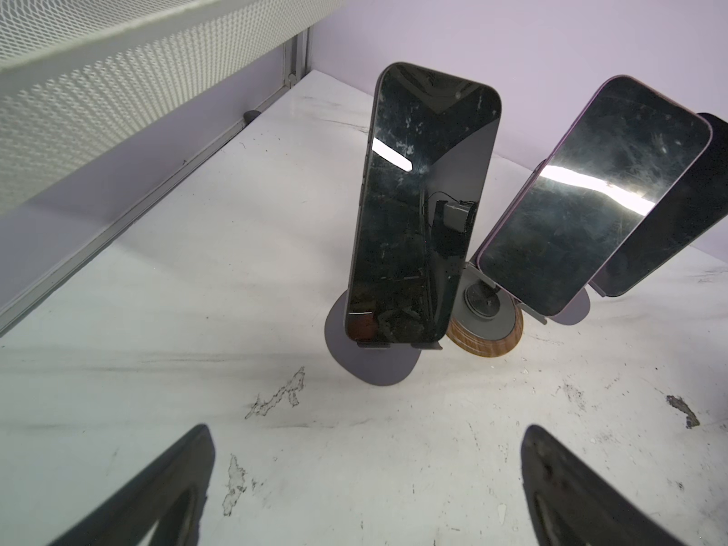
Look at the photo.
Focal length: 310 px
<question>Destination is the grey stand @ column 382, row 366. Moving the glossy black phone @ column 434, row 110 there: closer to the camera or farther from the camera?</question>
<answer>Farther</answer>
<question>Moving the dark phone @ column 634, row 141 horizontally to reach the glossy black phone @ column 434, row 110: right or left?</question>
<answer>Left</answer>
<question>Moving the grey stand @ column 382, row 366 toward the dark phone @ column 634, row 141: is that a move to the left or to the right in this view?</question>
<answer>Right</answer>
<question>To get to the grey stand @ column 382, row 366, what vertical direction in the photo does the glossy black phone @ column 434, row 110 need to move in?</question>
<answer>Down</answer>
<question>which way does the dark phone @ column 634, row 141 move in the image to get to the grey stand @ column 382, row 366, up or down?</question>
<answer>Down</answer>
